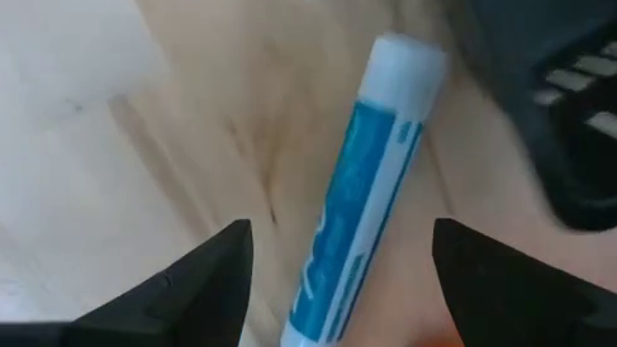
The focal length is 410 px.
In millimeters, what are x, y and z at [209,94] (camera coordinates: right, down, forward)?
(-27, -22, 113)

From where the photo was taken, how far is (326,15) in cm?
10.7

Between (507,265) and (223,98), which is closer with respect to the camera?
(507,265)

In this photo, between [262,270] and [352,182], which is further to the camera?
[262,270]

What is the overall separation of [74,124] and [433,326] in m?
0.124

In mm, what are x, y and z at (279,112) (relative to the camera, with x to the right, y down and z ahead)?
(-8, -17, 114)

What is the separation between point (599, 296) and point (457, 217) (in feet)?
0.188

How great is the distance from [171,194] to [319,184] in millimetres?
43

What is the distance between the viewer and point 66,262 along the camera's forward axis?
126 mm

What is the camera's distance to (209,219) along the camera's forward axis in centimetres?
12.2

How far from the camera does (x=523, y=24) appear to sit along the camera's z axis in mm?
105

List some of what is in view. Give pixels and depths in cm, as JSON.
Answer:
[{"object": "light-blue marker", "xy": [356, 205], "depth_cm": 10.4}]

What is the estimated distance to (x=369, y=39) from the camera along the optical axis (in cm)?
10.9

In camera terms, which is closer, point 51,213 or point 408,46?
point 408,46

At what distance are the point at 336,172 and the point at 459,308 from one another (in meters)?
0.043

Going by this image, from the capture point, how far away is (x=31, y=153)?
0.117 meters

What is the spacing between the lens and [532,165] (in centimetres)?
6.9

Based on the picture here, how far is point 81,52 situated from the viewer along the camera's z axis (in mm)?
109
